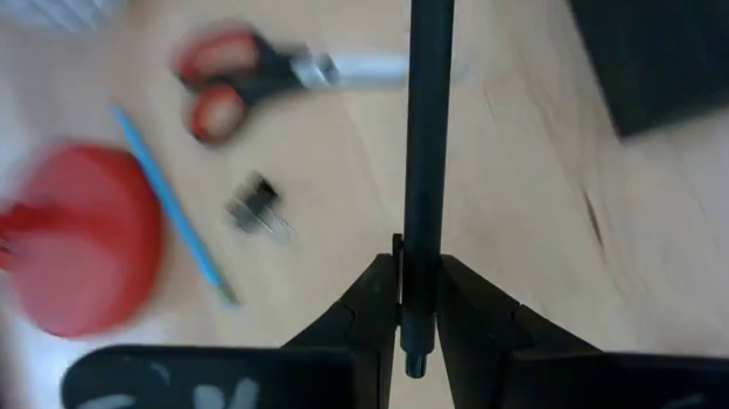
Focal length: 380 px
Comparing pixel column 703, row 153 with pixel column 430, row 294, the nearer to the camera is pixel column 430, row 294.
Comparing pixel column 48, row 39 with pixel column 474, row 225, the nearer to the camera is pixel column 474, row 225.
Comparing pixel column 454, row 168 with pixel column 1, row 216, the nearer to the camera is pixel column 454, row 168.
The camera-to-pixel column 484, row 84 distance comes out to 204 millimetres.
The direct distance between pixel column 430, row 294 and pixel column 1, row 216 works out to 305 millimetres.
